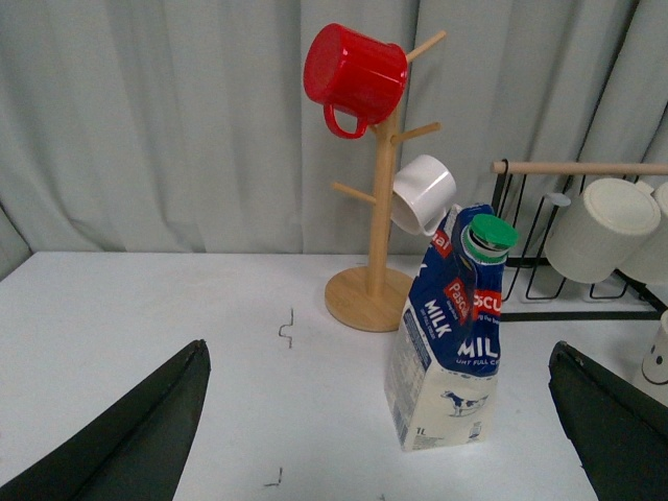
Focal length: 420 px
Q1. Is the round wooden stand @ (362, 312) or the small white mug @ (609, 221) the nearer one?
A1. the small white mug

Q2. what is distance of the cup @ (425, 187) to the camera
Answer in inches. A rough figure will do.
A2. 18 inches

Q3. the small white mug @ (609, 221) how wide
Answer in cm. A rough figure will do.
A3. 8 centimetres

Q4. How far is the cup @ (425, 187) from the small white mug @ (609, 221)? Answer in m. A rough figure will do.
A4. 0.19 metres

